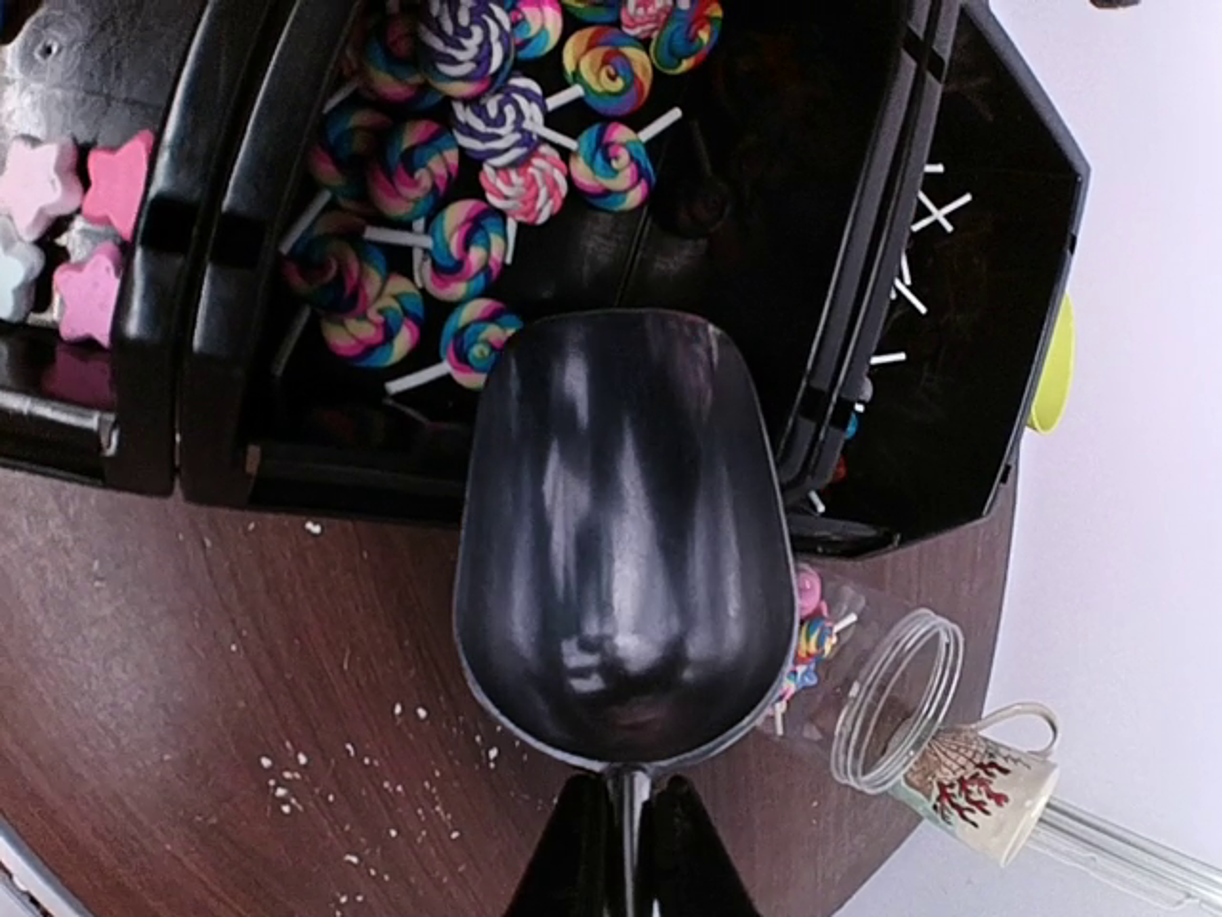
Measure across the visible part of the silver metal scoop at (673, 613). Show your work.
True span ≈ 5.4 cm
Opposite edges: (455, 613), (795, 613)
Apparent span = 795 - 455 = 340 px
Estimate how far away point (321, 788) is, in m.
0.198
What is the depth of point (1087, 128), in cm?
38.0
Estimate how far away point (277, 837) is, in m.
0.189
